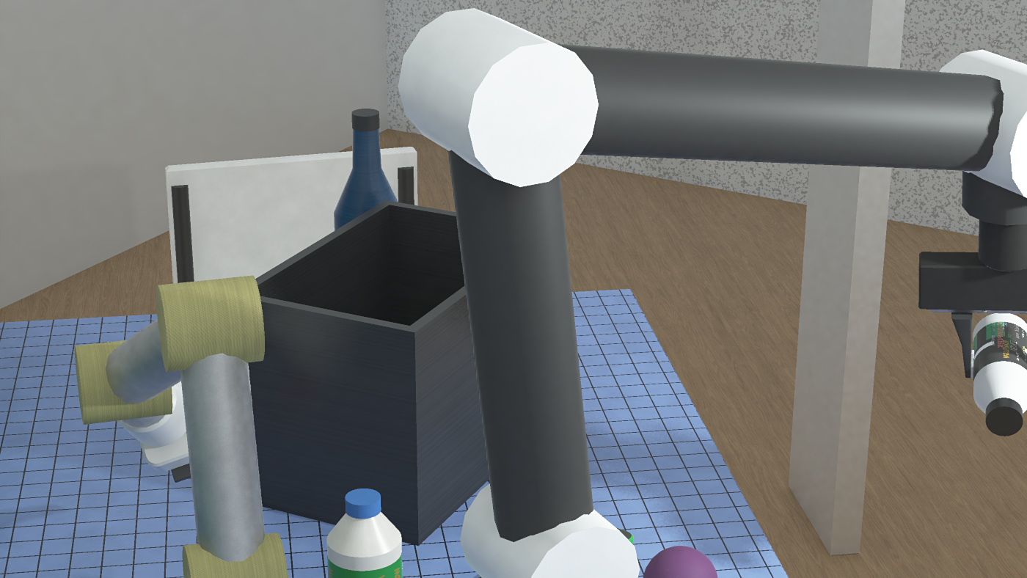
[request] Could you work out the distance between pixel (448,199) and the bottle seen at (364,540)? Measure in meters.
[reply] about 3.95 m
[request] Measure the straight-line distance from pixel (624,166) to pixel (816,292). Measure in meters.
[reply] about 2.18 m
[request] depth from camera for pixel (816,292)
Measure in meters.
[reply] about 3.63 m
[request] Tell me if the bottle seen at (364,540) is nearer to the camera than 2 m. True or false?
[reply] true
